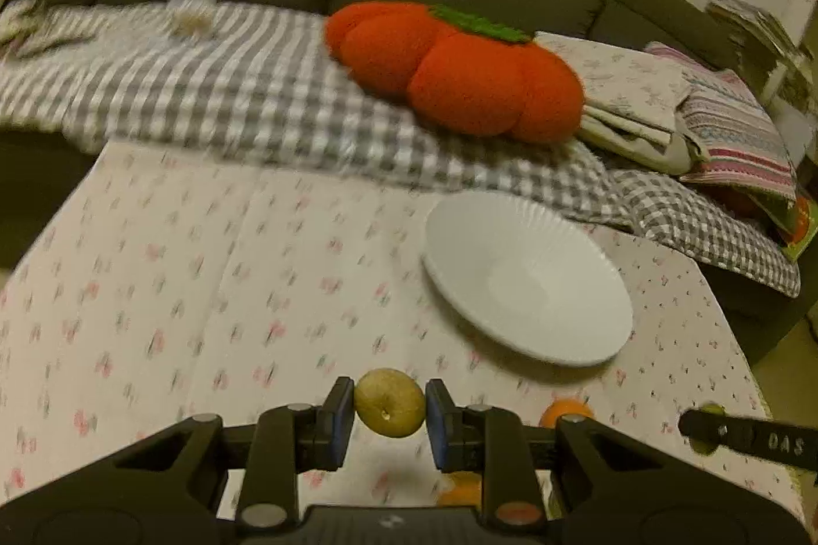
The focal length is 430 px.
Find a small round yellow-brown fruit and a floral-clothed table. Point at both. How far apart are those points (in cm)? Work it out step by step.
Small round yellow-brown fruit: pixel (389, 410), depth: about 14.2 cm
Floral-clothed table: pixel (193, 273), depth: about 32.7 cm
Offset in the image plane: about 16.8 cm
Depth offset = 32.7 - 14.2 = 18.5 cm
Total distance = sqrt(offset in the image plane^2 + depth offset^2) = sqrt(16.8^2 + 18.5^2) = 25.0 cm
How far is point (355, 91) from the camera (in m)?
0.49
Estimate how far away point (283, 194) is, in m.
0.42
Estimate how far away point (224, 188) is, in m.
0.41
